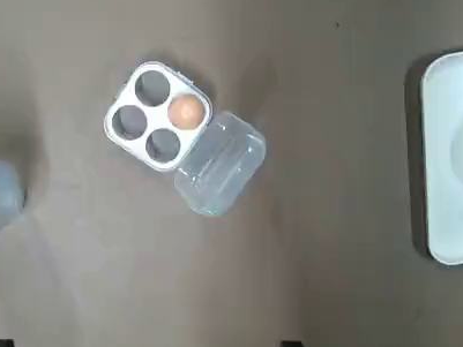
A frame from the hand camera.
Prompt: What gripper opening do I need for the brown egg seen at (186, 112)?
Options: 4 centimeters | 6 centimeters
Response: 4 centimeters

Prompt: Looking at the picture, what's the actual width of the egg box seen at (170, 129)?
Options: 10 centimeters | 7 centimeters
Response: 10 centimeters

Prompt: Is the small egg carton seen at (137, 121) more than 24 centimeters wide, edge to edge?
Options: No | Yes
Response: No

